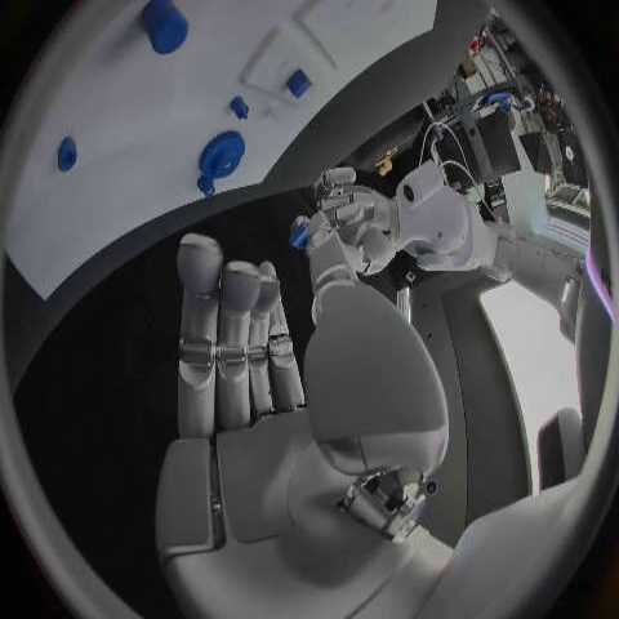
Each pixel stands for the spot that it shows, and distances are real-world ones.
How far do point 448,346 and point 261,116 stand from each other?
211.7cm

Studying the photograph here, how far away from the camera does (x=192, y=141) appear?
12.1cm

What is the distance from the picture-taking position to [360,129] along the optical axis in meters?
0.37

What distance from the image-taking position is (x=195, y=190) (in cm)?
18.8

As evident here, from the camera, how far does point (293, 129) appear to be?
0.22m

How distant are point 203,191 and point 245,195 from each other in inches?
6.30

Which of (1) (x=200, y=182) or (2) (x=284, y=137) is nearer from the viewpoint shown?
(1) (x=200, y=182)

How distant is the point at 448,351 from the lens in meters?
1.42

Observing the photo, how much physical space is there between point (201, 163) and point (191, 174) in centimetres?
2.3

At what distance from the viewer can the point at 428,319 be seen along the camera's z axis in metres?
1.86

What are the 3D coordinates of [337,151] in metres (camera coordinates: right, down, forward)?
(0.098, -0.381, 0.439)

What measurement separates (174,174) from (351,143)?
0.52 metres

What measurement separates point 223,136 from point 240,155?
3.4 cm

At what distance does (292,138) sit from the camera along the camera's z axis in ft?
0.80

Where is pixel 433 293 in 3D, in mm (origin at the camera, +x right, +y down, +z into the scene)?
(1830, -163, 2045)

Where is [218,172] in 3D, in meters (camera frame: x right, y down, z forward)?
(-0.104, -0.131, 0.168)

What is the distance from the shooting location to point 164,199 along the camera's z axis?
15.2 centimetres

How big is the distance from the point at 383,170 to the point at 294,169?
1616 millimetres

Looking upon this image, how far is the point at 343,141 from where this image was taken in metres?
0.39
